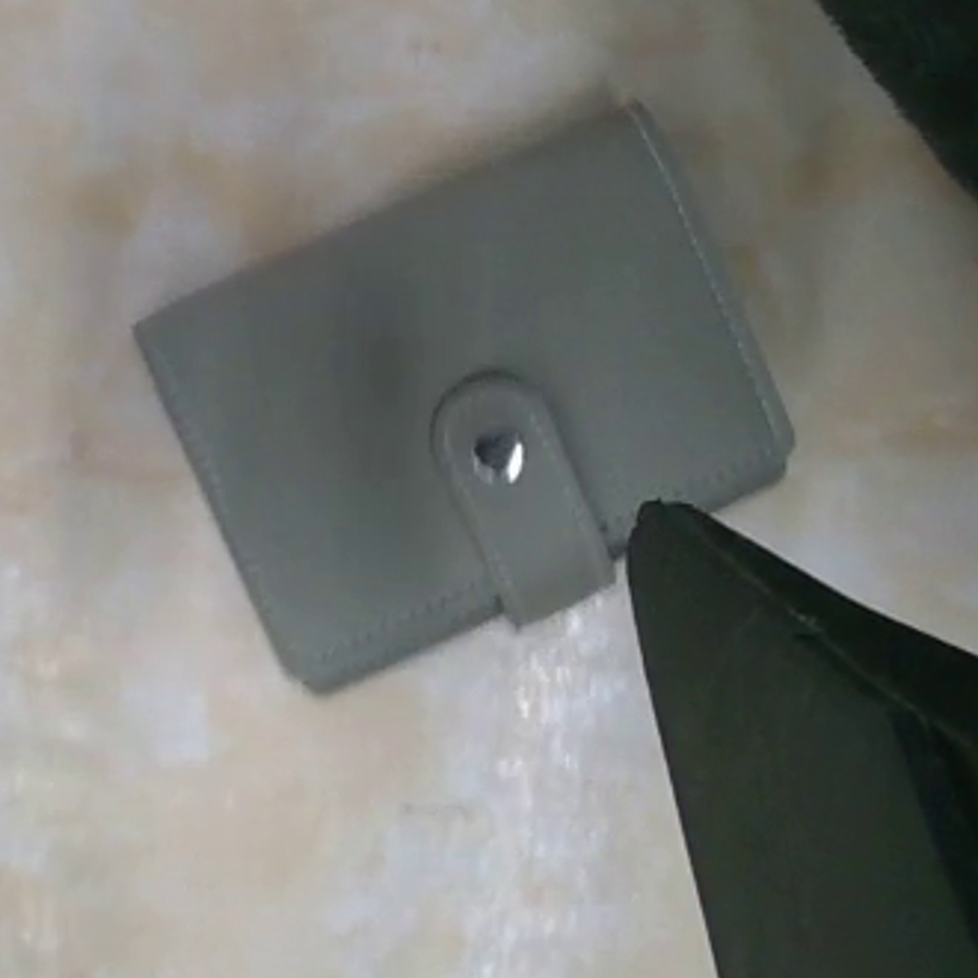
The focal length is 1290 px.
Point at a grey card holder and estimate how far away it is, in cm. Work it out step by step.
Location: (460, 380)
Edges: (220, 523), (730, 292)
Apparent size = √((730 − 220)² + (523 − 292)²) = 560 px
Physical size ≈ 10.3 cm
Depth = focal length × physical size ÷ apparent size = 1290 × 10.3 ÷ 560 = 23.7 cm
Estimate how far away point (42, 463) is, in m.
0.249
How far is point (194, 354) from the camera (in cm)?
23.5
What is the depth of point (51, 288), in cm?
24.9
